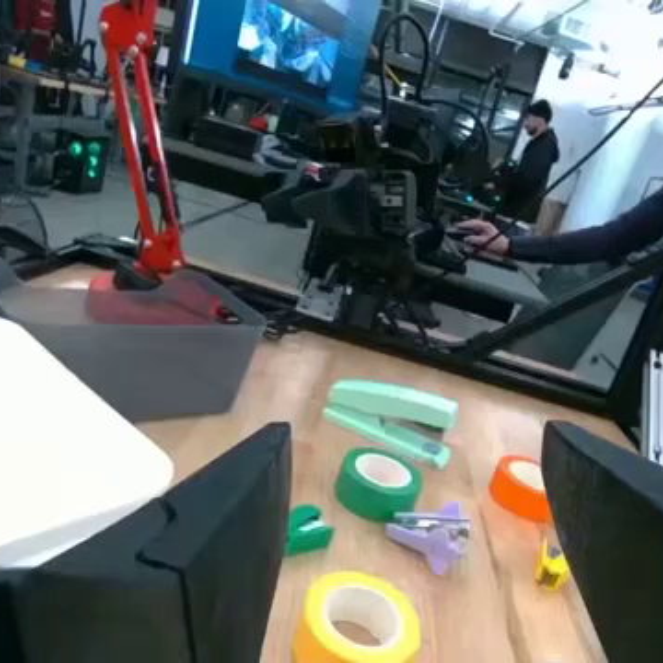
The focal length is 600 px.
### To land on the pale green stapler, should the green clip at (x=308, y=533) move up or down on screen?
up

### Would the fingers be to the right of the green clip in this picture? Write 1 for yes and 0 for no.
1

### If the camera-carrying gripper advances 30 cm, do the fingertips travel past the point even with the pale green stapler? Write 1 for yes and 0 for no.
0

